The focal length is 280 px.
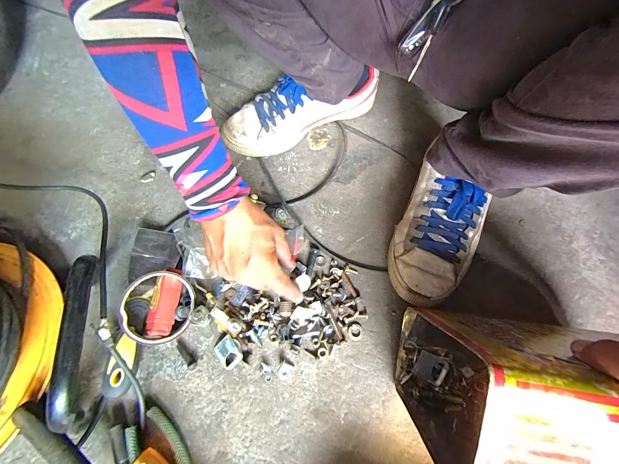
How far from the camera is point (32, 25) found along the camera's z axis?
0.61 m

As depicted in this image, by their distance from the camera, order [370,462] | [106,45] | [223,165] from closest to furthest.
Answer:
[106,45] < [223,165] < [370,462]

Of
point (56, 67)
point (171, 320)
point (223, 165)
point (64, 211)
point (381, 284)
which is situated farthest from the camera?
point (56, 67)

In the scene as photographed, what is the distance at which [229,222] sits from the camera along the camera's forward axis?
0.29 m

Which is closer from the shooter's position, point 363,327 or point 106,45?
point 106,45

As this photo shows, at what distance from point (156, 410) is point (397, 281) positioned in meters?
0.32

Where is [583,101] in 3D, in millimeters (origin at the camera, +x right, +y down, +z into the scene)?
(141, -68, 143)

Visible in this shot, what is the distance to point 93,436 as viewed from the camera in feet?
1.05

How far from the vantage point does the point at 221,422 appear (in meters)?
0.32

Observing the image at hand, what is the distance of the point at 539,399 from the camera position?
0.17 meters

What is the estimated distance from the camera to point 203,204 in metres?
0.28

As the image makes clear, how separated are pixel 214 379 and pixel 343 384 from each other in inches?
6.18

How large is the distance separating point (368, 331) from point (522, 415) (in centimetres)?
20.2

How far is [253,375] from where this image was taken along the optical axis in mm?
344

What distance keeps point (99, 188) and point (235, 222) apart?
0.31 meters

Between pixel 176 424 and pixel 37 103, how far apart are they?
2.041ft

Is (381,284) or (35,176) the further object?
(35,176)

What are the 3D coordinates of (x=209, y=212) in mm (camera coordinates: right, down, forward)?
(-103, -20, 286)

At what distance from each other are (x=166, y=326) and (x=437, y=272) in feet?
1.14

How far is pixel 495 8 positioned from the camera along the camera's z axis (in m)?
0.19

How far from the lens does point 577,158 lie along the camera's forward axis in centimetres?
18.4

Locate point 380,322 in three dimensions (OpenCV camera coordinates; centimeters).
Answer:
(9.4, 11.9, 37.2)

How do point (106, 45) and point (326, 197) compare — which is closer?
point (106, 45)
